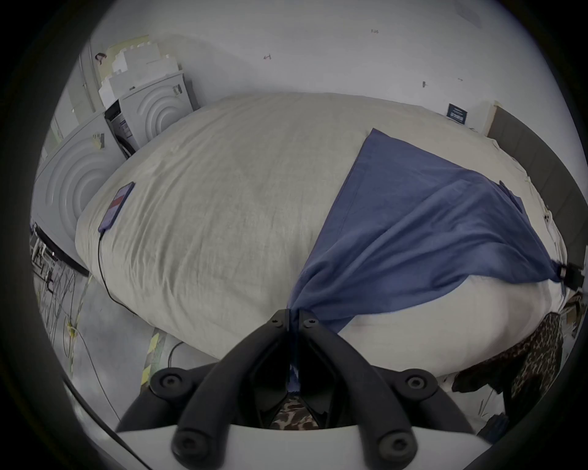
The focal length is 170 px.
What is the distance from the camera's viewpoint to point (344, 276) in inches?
6.37

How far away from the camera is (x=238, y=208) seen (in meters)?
0.242

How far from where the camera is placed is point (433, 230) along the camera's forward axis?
190 mm

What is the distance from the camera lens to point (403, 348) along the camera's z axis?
134mm

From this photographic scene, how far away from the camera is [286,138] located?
35.4 cm

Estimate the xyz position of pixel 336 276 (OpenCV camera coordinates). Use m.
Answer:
(0.041, 0.040, 0.163)

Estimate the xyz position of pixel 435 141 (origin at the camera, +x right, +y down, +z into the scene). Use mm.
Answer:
(431, -288, 365)

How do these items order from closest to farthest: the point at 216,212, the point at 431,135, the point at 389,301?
1. the point at 389,301
2. the point at 216,212
3. the point at 431,135

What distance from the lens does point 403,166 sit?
0.272 meters

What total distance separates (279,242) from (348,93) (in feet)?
3.667

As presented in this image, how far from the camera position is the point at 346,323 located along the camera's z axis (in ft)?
0.502

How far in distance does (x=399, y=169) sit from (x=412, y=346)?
0.931ft

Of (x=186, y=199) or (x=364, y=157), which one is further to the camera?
(x=364, y=157)

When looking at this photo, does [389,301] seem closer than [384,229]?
Yes

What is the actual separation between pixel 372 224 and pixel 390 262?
5.0 centimetres

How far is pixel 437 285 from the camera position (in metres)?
0.156

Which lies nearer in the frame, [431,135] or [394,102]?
[431,135]

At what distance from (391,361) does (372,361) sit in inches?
0.84

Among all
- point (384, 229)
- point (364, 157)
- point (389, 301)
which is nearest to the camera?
point (389, 301)

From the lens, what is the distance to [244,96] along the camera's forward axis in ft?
2.669

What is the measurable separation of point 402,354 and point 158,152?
0.771 meters

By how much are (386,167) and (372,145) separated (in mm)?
88

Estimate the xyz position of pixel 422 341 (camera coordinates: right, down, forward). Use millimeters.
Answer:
(141, 117, 132)
